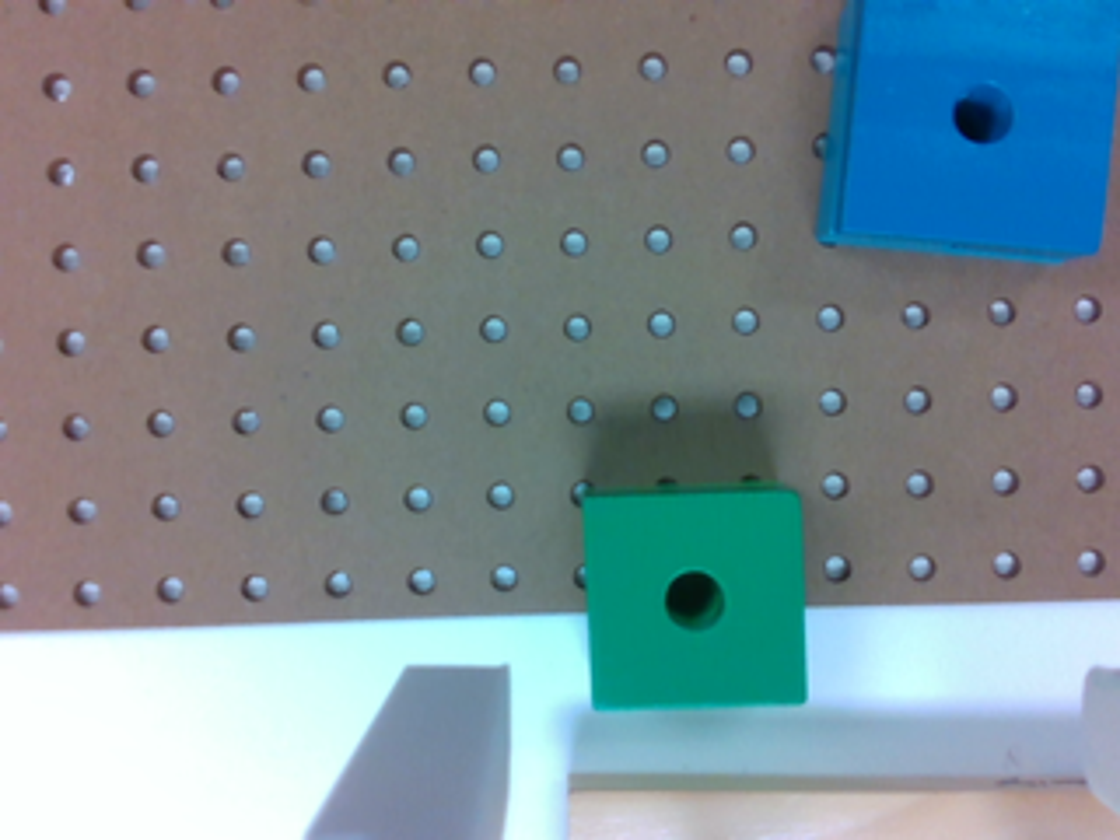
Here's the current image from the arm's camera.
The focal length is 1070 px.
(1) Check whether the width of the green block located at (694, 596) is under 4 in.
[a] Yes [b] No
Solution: a
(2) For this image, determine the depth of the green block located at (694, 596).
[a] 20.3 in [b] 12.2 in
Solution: b
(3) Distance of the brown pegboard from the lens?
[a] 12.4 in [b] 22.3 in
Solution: a
